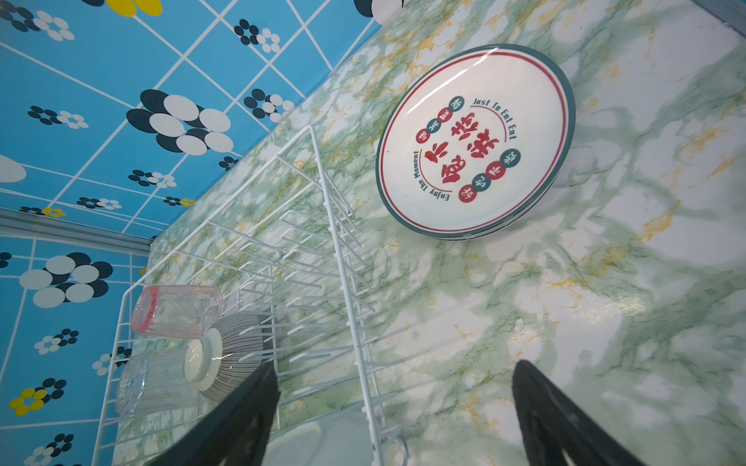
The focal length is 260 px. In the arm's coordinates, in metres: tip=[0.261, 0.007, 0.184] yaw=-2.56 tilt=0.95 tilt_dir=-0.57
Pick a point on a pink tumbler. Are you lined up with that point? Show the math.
Pink tumbler: pixel (177, 309)
Spot straight below the gripper: (488, 349)
Gap right in the image ≈ -0.432 m
Gap up in the image ≈ 0.048 m
Image right, in the arm's axes = (cos(yaw), sin(yaw)) = (cos(-2.56), sin(-2.56)) = (-0.836, -0.549)
Image up, in the arm's axes = (-sin(yaw), cos(yaw)) = (0.549, -0.836)
Move = gap right × image right + gap up × image up = -0.432 × (-0.836, -0.549) + 0.048 × (0.549, -0.836) = (0.388, 0.197) m
Target = tip + move = (0.261, 0.007) + (0.388, 0.197) = (0.649, 0.204) m
Distance to move = √(0.388² + 0.197²) = 0.435 m
Lined up (within 0.02 m)? 0.435 ≥ 0.02, so no
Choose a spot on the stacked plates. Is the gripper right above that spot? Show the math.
Stacked plates: pixel (476, 140)
Spot straight below the gripper: (488, 349)
Gap right in the image ≈ 0.019 m (measured parallel to the ground, though from here the point appears left of the landing spot)
Gap up in the image ≈ 0.191 m
Image right, in the arm's axes = (cos(yaw), sin(yaw)) = (cos(-2.56), sin(-2.56)) = (-0.836, -0.549)
Image up, in the arm's axes = (-sin(yaw), cos(yaw)) = (0.549, -0.836)
Move = gap right × image right + gap up × image up = 0.019 × (-0.836, -0.549) + 0.191 × (0.549, -0.836) = (0.089, -0.170) m
Target = tip + move = (0.261, 0.007) + (0.089, -0.170) = (0.350, -0.163) m
Distance to move = √(0.089² + (-0.170)²) = 0.192 m
Lined up (within 0.02 m)? 0.192 ≥ 0.02, so no
